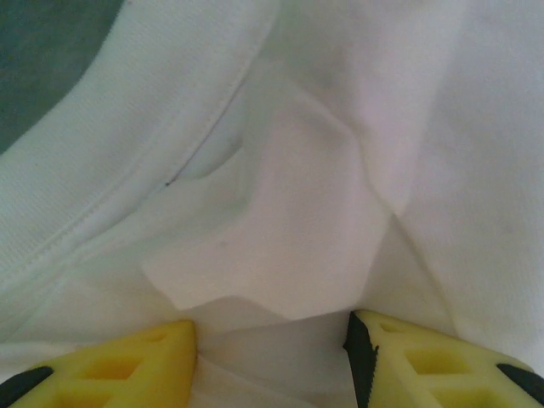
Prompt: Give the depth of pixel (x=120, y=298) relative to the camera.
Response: 3.4 inches.

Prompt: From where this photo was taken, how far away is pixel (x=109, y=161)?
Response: 3.6 inches.

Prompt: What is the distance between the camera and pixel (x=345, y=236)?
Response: 3.5 inches.

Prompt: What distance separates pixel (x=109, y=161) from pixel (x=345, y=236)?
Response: 2.6 inches.

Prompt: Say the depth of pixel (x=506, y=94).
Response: 3.5 inches.

